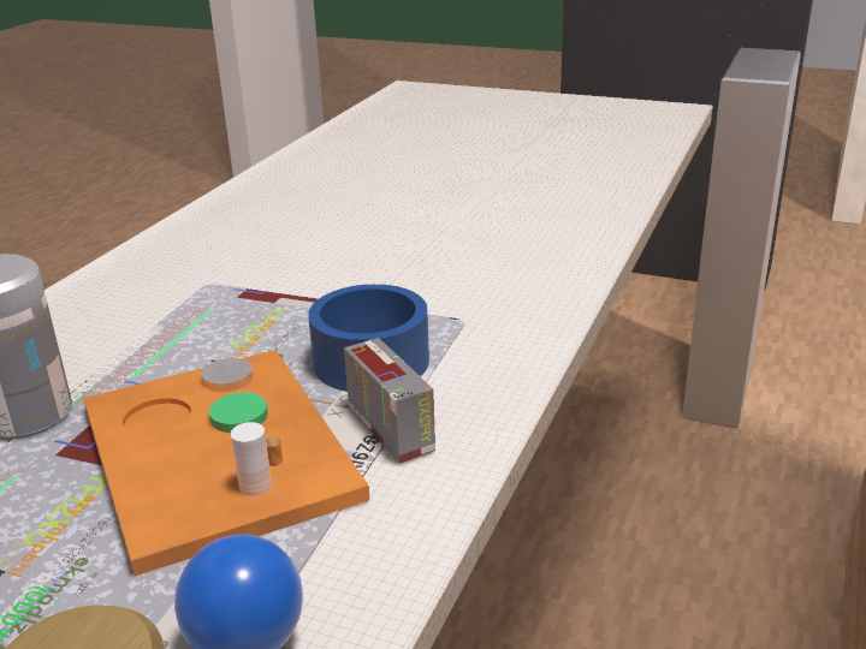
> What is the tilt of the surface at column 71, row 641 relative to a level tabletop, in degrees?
0
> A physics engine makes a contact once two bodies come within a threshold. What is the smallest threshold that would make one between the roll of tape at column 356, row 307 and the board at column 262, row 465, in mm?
21
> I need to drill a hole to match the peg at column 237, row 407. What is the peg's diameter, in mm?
41
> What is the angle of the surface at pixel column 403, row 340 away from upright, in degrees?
0
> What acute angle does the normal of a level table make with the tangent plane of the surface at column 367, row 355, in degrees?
90
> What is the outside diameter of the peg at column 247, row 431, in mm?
21
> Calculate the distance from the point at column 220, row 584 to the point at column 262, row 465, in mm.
136
